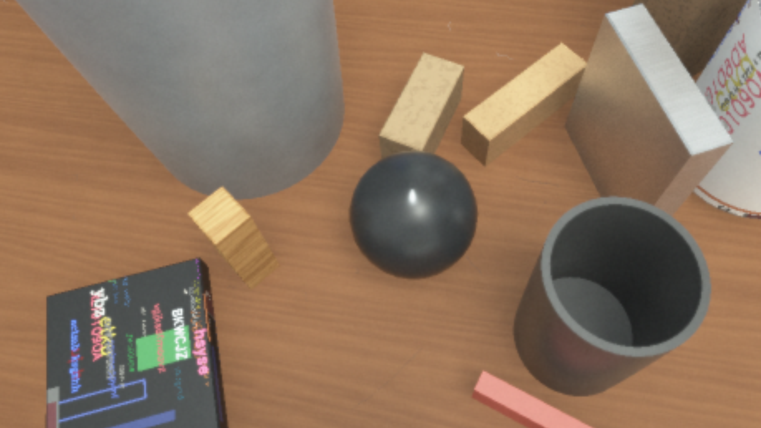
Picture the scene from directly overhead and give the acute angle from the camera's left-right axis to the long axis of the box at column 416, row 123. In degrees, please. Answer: about 65 deg
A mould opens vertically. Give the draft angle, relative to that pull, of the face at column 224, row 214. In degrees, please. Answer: about 90 deg
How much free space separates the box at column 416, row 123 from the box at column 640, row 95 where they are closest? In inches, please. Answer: about 2.2 inches
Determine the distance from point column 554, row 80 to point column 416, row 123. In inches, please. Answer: about 2.9 inches
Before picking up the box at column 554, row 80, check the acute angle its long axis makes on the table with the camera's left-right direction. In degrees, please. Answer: about 39 deg
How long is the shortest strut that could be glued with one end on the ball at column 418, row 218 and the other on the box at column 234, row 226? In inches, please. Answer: about 1.4 inches
